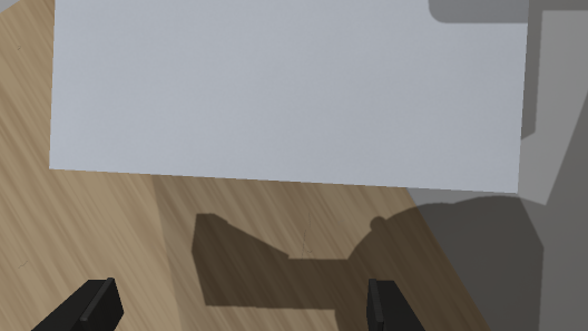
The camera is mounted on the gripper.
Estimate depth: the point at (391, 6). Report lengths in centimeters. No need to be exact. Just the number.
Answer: 11
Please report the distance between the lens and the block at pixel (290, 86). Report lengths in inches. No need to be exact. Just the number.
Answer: 4
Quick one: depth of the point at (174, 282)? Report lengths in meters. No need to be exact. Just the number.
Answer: 0.18
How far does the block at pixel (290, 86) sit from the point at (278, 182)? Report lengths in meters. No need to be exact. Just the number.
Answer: 0.07
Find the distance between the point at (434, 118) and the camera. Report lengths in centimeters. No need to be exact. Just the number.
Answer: 11
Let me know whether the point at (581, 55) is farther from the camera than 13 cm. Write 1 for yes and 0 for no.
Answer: 1
